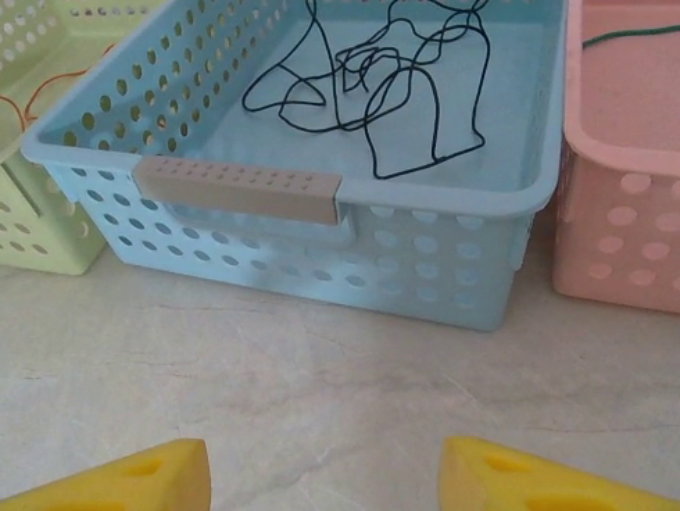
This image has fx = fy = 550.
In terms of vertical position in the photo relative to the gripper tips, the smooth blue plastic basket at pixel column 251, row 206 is further up.
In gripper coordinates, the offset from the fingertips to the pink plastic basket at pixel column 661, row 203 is 10.6 centimeters to the right, 1.4 centimeters up and 9.2 centimeters forward.
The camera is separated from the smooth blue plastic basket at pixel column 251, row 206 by 18.9 centimeters.
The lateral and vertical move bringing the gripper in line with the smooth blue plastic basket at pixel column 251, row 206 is 2.4 centimeters to the left and 0.6 centimeters up.
